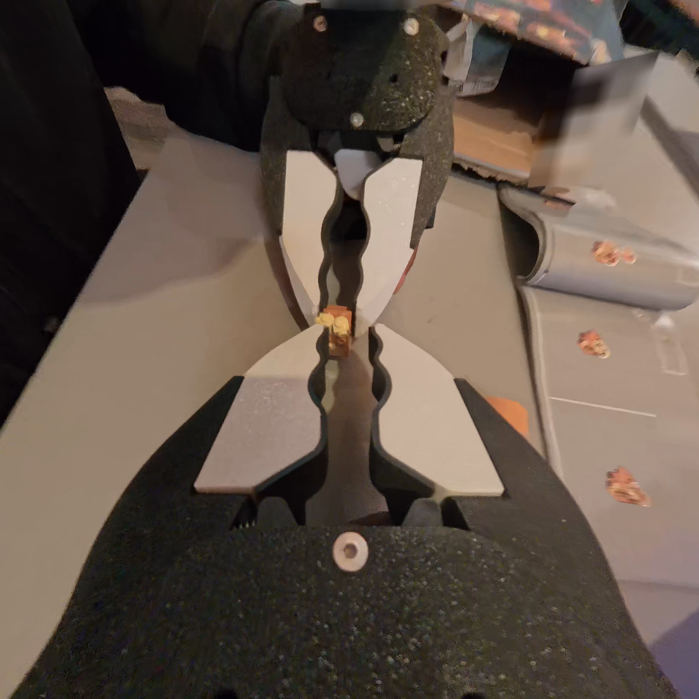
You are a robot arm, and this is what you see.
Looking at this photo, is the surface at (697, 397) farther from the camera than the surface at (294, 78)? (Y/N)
Y
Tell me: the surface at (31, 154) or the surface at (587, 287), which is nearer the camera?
the surface at (31, 154)
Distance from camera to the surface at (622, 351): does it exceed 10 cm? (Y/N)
Y
